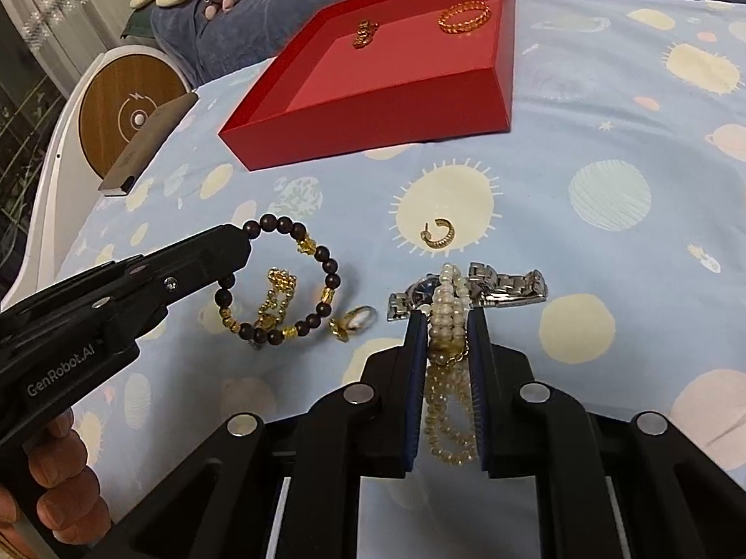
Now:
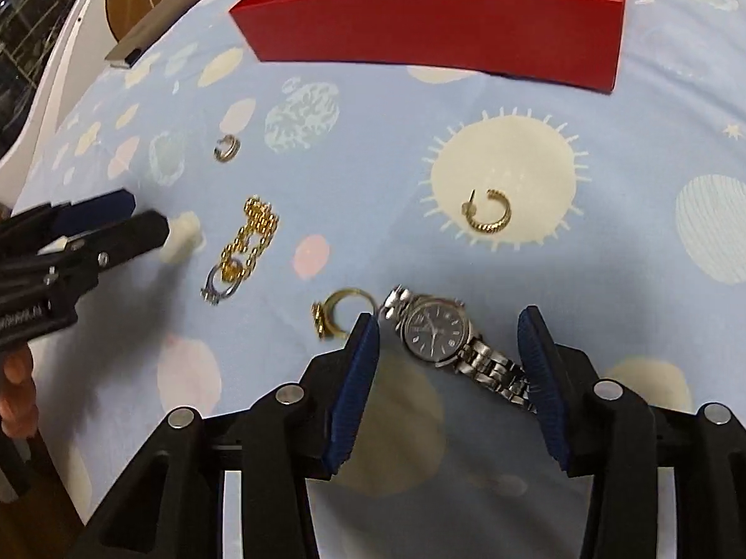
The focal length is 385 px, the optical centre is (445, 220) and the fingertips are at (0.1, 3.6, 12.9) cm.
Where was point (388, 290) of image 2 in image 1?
[387, 298]
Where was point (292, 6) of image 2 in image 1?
[267, 124]
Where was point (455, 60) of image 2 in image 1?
[396, 139]
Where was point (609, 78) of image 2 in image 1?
[504, 121]
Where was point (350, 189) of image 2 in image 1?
[342, 245]
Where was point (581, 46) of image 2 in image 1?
[481, 103]
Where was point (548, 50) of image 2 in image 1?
[456, 114]
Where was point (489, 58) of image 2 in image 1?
[420, 131]
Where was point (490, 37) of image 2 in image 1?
[418, 115]
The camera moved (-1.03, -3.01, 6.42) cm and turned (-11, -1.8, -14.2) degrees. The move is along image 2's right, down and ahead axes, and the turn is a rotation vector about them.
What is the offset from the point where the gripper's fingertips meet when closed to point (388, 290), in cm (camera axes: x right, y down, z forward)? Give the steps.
Same point in image 1: (387, 298)
Lens distortion: small
Corrected for the turn = (387, 298) rotated by (11, 1.8, 14.2) degrees = (392, 209)
Shift in y = 209 − 290 = -81 px
Pixels from centre = 209 − 220 = -11 px
Depth = (focal length × move down − pixels from centre × move ahead) ÷ shift = (385 × (-3.01) − (-11) × 6.42) ÷ (-81) = (-1158.85 − (-70.62)) ÷ (-81) = -1088.23 ÷ (-81) = 13.4 cm
Right of the camera = (x − centre x) × depth ÷ focal length = (388 − 445) × 13.4 ÷ 385 = -2.0 cm
Down from the camera = (y − centre y) × depth ÷ focal length = (290 − 220) × 13.4 ÷ 385 = 2.4 cm
Offset = (right, down, depth) − fingertips = (-2.0, 2.4, 13.4) − (0.1, 3.6, 12.9) = (-2.1, -1.2, 0.5) cm
Would the fingertips close on that exact spot? maybe
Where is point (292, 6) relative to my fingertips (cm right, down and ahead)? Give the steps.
Same point in image 1: (267, 124)
Lens distortion: too large to triangulate
Depth by eye ≈ 18.2 cm
Right of the camera ≈ -8.8 cm
Down from the camera ≈ -12.2 cm
Offset = (right, down, depth) − fingertips = (-8.8, -12.2, 18.2) − (0.1, 3.6, 12.9) = (-8.9, -15.8, 5.3) cm
Would the fingertips close on that exact spot? no
